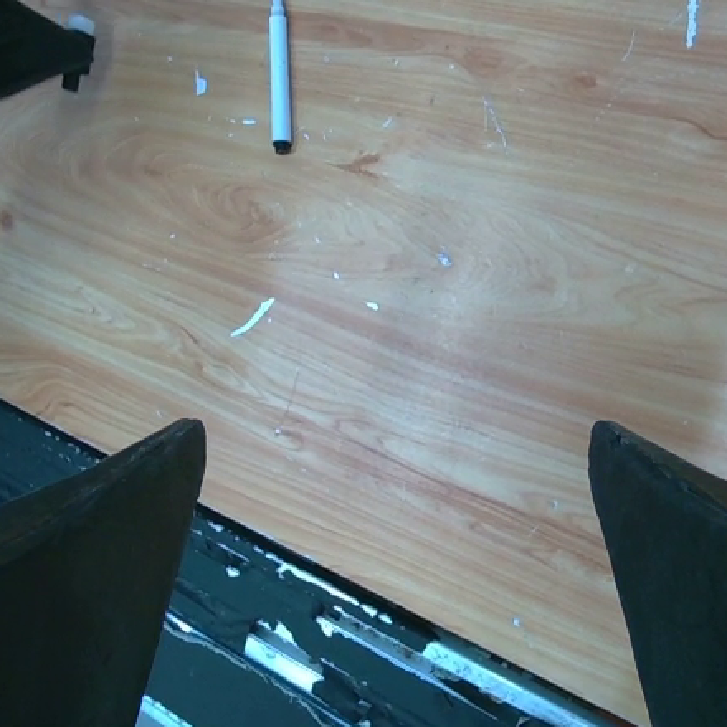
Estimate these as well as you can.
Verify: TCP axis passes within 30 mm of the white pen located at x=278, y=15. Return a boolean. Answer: false
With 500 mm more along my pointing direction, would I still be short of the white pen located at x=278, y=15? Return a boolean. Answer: false
